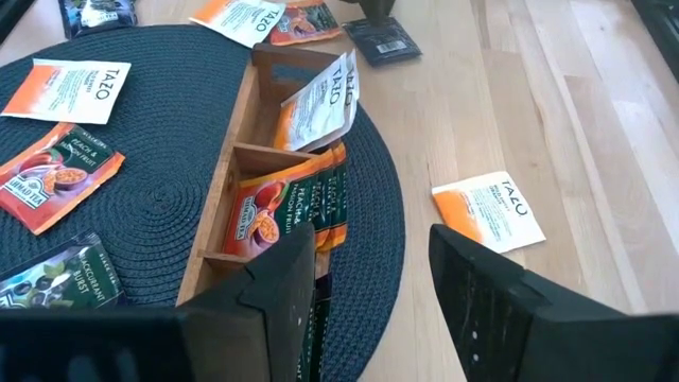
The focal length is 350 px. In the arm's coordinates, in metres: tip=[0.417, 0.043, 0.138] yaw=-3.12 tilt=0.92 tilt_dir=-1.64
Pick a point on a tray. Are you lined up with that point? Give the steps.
Tray: pixel (228, 175)
Spot straight below the gripper: (331, 329)
Offset right in the image ≈ -0.073 m
Offset up in the image ≈ 0.084 m
Image right, in the arm's axes = (cos(yaw), sin(yaw)) = (cos(-3.12), sin(-3.12)) = (-1.000, -0.022)
Image up, in the arm's axes = (-sin(yaw), cos(yaw)) = (0.022, -1.000)
Move = offset right · image right + offset up · image up = -0.073 · (-1.000, -0.022) + 0.084 · (0.022, -1.000) = (0.075, -0.082) m
Target = tip + move = (0.417, 0.043) + (0.075, -0.082) = (0.492, -0.039) m
Length of the move = √(0.075² + (-0.082)²) = 0.111 m
Lined up (within 0.02 m)? 0.111 ≥ 0.02, so no
